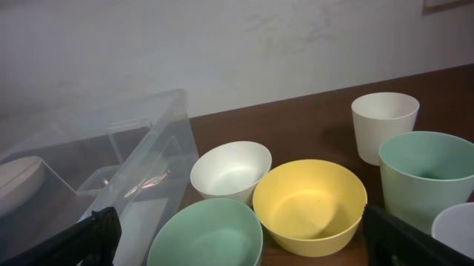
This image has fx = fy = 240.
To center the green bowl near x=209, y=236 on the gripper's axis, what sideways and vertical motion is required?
32 millimeters to the left and 170 millimeters down
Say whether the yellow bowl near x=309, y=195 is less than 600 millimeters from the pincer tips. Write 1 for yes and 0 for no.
1
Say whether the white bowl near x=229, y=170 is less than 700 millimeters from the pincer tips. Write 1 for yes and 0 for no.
1
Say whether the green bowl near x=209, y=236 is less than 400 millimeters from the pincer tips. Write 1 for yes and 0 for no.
1
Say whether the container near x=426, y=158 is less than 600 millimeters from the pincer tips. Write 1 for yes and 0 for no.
1
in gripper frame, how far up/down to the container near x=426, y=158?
61 millimeters down
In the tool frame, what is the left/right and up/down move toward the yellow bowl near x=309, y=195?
98 millimeters to the right and 136 millimeters down
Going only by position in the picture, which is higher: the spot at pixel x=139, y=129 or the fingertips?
the spot at pixel x=139, y=129
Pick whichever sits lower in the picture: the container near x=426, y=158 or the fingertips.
the fingertips
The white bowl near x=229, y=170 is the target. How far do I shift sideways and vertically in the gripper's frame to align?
10 millimeters to the left and 154 millimeters down
